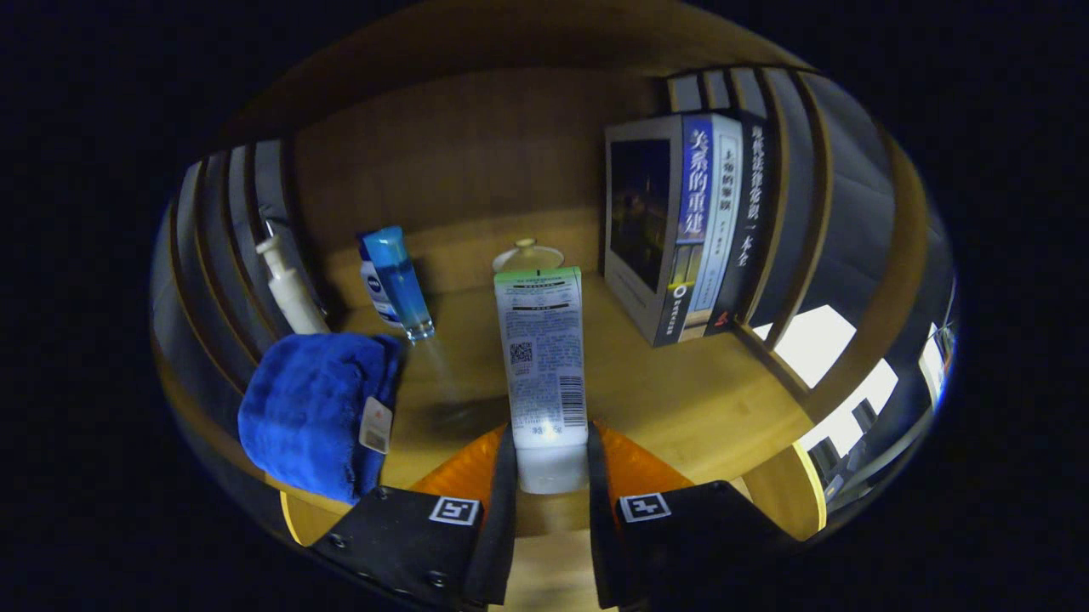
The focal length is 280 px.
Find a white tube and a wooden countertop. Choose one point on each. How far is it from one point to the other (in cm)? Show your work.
White tube: at (545, 365), depth ≈ 12.1 cm
Wooden countertop: at (681, 399), depth ≈ 22.3 cm
Difference in the image plane ≈ 13.6 cm
Depth difference = 22.3 - 12.1 = 10.2 cm
Straight-line distance = sqrt(difference in the image plane^2 + depth difference^2) = sqrt(13.6^2 + 10.2^2) = 17.0 cm
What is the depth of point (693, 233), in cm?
20.5
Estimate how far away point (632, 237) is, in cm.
29.2
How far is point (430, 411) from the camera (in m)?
0.226
